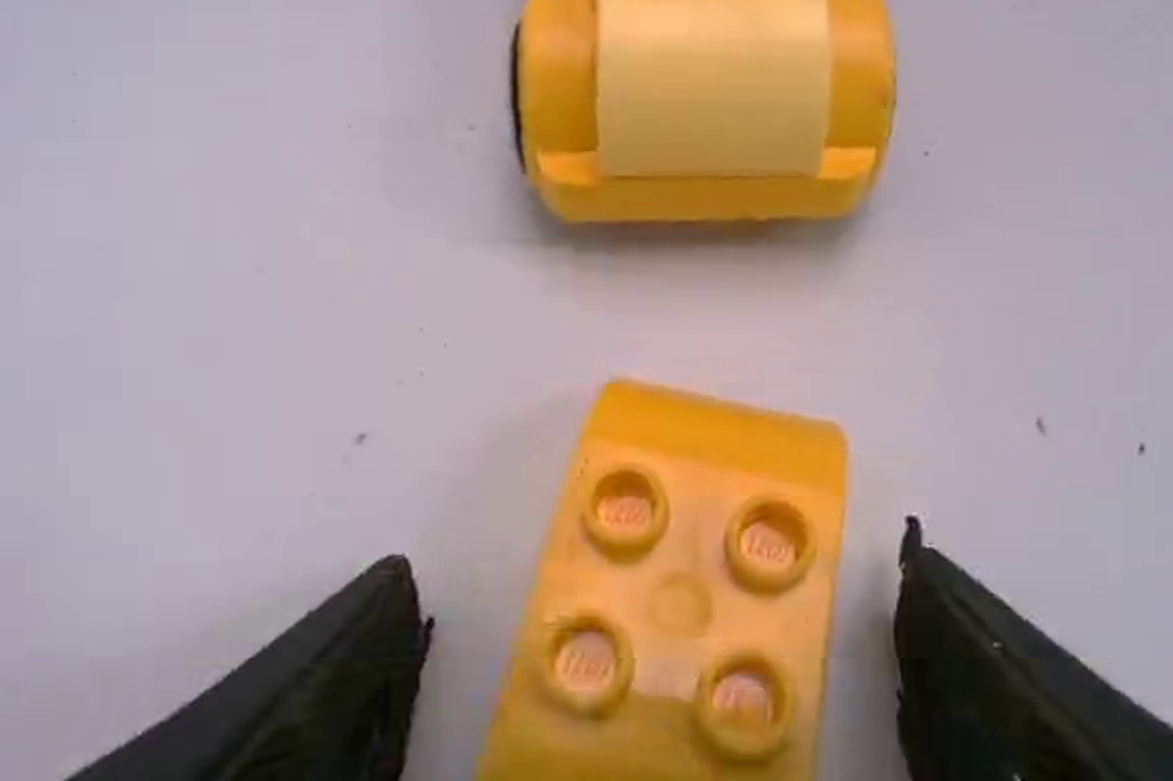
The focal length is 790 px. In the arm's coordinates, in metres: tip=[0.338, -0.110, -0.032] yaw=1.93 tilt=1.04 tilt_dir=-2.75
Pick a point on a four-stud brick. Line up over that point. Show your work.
Four-stud brick: at (679, 602)
Spot straight below the gripper: (659, 596)
Gap right in the image ≈ 0.003 m
Gap up in the image ≈ -0.003 m
Image right, in the arm's axes = (cos(yaw), sin(yaw)) = (cos(1.93), sin(1.93)) = (-0.352, 0.936)
Image up, in the arm's axes = (-sin(yaw), cos(yaw)) = (-0.936, -0.352)
Move = gap right × image right + gap up × image up = 0.003 × (-0.352, 0.936) + (-0.003) × (-0.936, -0.352) = (0.002, 0.004) m
Goal = tip + move = (0.338, -0.110) + (0.002, 0.004) = (0.340, -0.106) m
Length of the move = √(0.002² + 0.004²) = 0.004 m
Lined up before the move (within 0.02 m)? 0.004 < 0.02, so yes
